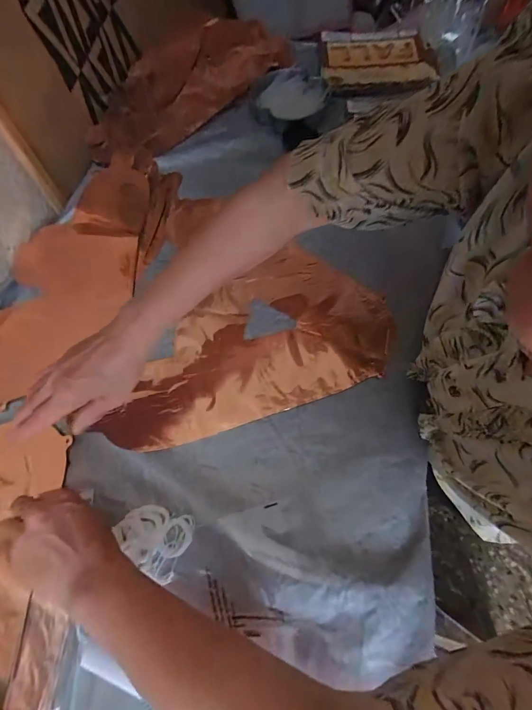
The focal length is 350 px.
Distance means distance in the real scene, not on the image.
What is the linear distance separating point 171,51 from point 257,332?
0.616 metres

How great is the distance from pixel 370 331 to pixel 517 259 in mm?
226

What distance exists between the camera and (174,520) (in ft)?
1.276

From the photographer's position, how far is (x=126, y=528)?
1.265 feet

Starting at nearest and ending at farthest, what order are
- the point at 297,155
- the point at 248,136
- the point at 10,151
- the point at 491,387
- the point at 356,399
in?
the point at 491,387, the point at 297,155, the point at 356,399, the point at 10,151, the point at 248,136

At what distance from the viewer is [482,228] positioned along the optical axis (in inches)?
10.42

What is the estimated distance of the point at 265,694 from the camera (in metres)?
0.220

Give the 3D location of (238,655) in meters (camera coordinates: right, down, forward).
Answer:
(-0.019, 0.212, 0.246)

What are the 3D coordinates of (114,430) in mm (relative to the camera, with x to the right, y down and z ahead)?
(-188, 94, 433)

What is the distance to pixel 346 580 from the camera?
1.163ft

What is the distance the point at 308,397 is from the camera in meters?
0.444

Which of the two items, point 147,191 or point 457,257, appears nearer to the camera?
point 457,257

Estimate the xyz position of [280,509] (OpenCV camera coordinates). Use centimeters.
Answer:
(1.6, 17.3, 39.1)

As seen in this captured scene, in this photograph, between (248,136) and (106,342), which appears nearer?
(106,342)

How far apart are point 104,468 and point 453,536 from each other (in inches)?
40.11

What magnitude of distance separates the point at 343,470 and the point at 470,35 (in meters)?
0.947

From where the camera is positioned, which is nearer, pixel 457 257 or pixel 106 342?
pixel 457 257

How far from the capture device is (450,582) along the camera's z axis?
3.211 ft

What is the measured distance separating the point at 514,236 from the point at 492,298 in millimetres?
46

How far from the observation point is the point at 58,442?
42.9 centimetres

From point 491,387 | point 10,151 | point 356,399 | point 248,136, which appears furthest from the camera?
point 248,136

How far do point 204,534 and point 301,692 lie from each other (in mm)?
186

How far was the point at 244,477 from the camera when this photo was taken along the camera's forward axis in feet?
1.333
